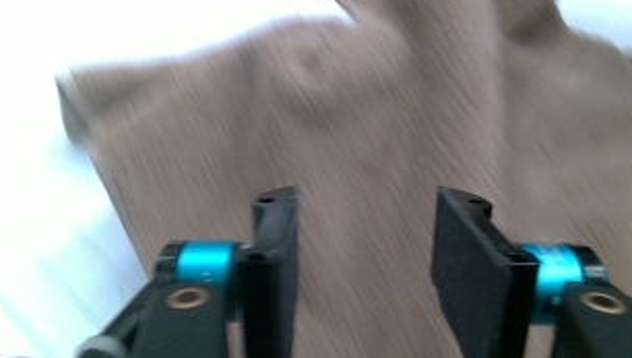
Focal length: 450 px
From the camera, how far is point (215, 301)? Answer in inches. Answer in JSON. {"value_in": 2.7}
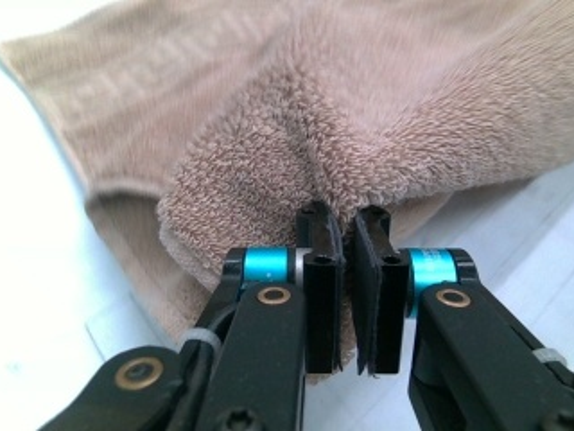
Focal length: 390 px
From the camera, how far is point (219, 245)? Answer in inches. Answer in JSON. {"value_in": 4.7}
